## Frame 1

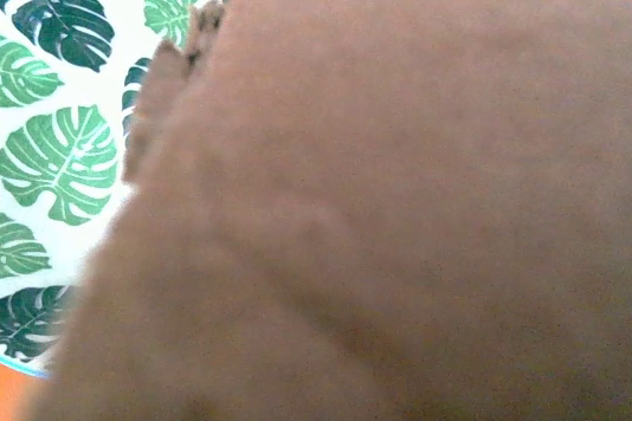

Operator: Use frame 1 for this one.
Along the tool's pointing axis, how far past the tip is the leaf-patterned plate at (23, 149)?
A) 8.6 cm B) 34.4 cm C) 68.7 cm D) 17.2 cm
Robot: A
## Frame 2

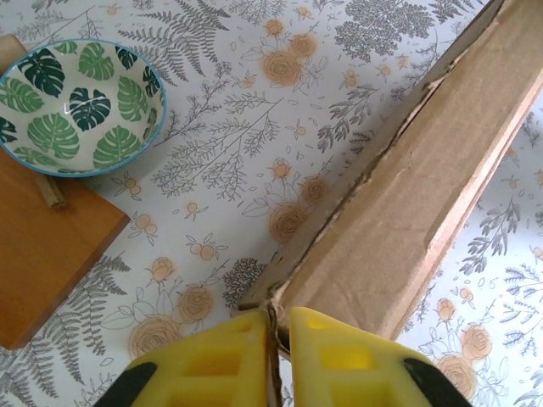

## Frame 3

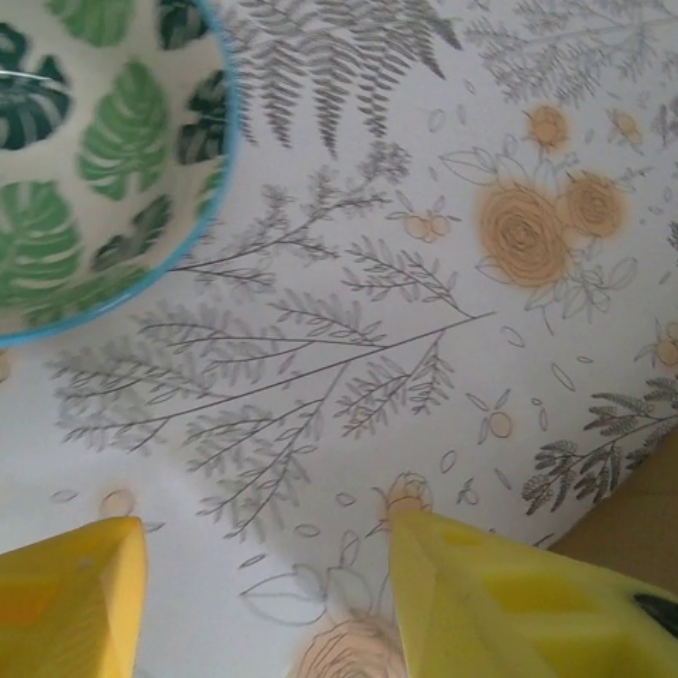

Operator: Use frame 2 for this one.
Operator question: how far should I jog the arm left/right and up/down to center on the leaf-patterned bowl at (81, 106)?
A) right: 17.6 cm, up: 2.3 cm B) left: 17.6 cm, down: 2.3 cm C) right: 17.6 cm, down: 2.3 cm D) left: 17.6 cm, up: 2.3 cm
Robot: D
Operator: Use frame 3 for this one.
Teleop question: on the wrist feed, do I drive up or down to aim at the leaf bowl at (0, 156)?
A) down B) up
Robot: B
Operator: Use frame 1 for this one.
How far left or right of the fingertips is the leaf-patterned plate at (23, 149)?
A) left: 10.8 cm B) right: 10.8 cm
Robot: A
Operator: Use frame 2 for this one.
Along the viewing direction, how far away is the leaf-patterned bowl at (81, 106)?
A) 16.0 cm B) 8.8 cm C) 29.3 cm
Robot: C
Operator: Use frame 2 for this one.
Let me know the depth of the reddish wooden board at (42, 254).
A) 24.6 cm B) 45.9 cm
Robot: A
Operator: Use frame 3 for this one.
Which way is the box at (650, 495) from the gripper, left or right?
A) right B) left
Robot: A
